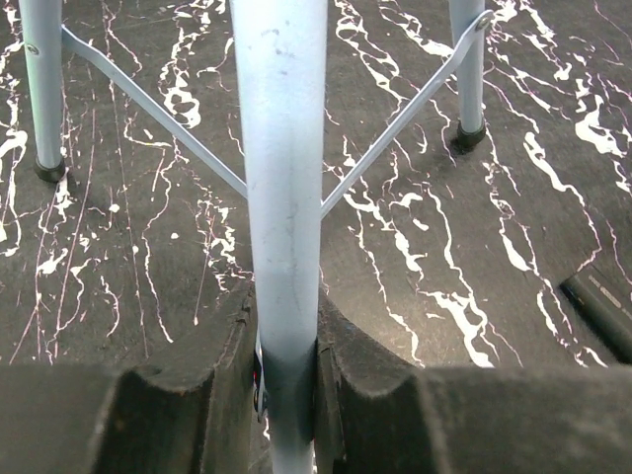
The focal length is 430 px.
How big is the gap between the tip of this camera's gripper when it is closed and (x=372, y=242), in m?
0.149

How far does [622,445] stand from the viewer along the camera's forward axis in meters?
0.031

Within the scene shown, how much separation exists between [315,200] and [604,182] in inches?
12.69

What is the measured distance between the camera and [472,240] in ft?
0.964

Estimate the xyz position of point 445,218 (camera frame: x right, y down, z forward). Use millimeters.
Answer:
(89, -13, 299)

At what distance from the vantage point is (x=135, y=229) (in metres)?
0.280

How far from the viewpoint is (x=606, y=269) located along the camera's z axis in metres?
0.292

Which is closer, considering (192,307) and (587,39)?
(192,307)

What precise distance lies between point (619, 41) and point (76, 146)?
457 mm

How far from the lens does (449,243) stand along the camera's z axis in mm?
292

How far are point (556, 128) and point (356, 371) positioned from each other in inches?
13.24

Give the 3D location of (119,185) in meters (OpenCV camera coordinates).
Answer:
(-0.139, -0.037, 0.293)

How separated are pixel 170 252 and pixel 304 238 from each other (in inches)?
8.51

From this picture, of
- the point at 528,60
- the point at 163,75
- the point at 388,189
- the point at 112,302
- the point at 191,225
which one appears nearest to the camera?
the point at 112,302

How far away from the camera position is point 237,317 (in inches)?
4.14

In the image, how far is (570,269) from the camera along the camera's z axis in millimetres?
290

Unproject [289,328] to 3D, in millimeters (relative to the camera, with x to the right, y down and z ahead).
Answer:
(-6, 20, 92)

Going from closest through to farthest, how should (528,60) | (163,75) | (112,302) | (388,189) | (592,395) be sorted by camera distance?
(592,395), (112,302), (388,189), (163,75), (528,60)

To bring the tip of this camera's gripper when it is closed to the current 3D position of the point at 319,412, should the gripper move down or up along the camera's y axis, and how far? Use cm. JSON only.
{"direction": "down", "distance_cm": 2.5}

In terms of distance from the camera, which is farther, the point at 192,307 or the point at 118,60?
the point at 118,60

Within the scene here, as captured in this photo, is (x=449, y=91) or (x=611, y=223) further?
(x=449, y=91)

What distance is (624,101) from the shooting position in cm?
35.5

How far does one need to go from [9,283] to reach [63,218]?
2.09 inches

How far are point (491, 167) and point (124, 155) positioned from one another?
0.879ft

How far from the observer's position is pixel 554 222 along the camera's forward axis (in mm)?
304

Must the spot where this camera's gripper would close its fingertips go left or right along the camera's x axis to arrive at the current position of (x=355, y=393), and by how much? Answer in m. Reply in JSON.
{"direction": "right", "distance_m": 0.018}

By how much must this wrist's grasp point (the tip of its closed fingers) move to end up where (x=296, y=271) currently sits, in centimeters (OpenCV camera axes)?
(0.8, -1.2, -6.5)
